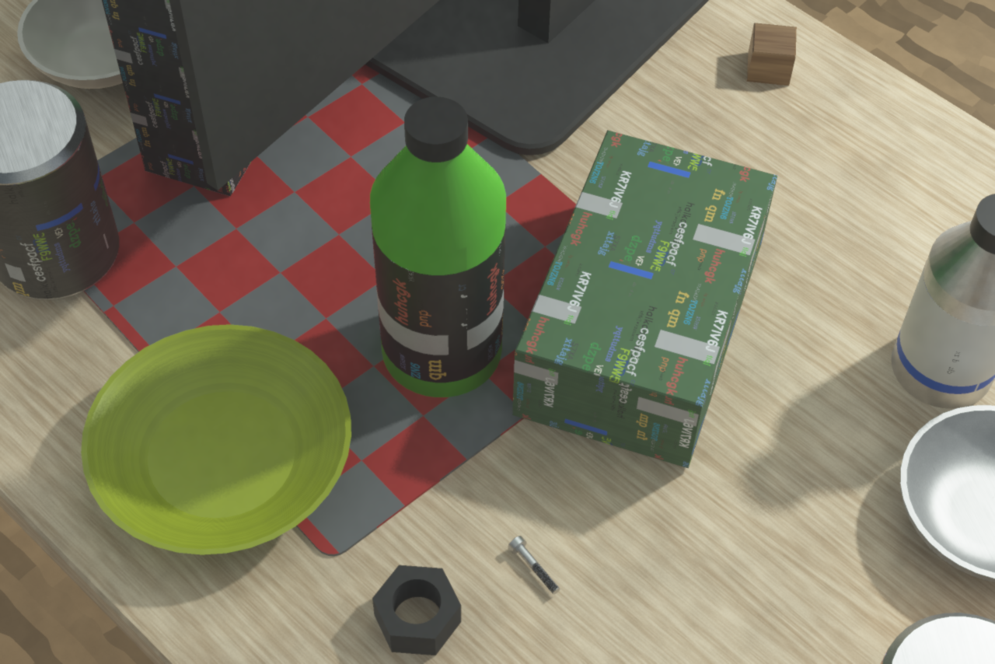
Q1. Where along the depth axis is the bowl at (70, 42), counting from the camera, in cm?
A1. about 104.0 centimetres

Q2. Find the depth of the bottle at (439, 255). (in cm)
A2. about 78.5 centimetres

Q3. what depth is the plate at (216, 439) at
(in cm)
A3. about 86.8 centimetres

